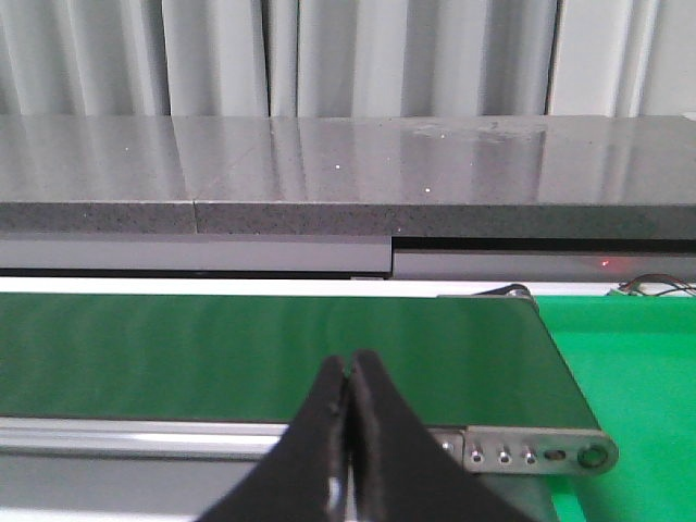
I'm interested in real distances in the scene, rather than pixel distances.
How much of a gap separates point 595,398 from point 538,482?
0.11 metres

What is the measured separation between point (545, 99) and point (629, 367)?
818mm

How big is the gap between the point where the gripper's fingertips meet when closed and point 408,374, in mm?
234

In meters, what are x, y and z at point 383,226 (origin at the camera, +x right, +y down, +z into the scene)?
(0.043, -0.024, 0.596)

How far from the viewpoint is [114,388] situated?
1.093ft

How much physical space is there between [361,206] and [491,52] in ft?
2.29

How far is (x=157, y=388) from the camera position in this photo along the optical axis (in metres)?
0.33

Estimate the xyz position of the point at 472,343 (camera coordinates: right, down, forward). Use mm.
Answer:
(89, 66, 374)

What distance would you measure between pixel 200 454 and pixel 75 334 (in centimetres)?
14.7

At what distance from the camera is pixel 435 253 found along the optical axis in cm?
61.8

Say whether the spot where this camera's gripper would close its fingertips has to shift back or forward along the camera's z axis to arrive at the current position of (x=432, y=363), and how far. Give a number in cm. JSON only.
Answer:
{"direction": "forward", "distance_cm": 23.7}

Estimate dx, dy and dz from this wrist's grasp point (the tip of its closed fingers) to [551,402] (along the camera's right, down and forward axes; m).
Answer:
(0.118, 0.058, 0.198)

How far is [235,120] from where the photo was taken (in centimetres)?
110.9

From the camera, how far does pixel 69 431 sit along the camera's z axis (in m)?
0.31

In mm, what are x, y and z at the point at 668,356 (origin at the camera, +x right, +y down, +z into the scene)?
(281, 94, 470)

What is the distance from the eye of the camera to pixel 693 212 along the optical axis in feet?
1.86

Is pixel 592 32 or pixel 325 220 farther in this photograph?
pixel 592 32

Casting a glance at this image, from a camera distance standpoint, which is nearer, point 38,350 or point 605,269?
point 38,350

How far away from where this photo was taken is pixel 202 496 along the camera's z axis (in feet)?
1.14

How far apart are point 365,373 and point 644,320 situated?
1.596 feet

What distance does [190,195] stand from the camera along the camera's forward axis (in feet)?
2.04

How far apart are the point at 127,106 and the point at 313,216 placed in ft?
2.76

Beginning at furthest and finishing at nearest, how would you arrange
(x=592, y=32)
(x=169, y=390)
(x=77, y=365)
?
(x=592, y=32) → (x=77, y=365) → (x=169, y=390)

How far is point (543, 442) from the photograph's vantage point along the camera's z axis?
0.957ft

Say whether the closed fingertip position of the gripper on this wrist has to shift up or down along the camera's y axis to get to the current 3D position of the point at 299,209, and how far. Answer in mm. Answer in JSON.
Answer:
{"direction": "up", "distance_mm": 75}

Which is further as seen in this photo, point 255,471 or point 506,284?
point 506,284

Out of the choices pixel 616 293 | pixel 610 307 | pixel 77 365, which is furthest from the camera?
pixel 616 293
